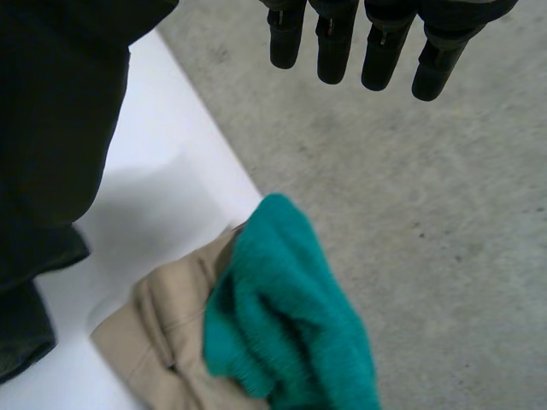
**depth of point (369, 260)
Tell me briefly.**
Close to 608 millimeters.

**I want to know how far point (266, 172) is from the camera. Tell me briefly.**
Roughly 595 millimeters.

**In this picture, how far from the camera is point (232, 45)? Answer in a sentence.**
Its depth is about 541 millimeters.

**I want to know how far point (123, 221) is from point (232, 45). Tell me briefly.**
Somewhere around 388 millimeters.

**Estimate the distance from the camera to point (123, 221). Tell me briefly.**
Looks like 267 millimeters.

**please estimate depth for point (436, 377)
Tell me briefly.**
Approximately 654 millimeters.

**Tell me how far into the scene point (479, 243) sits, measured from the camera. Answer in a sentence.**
It's roughly 562 millimeters from the lens.

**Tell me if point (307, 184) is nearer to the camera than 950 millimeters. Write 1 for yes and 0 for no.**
1

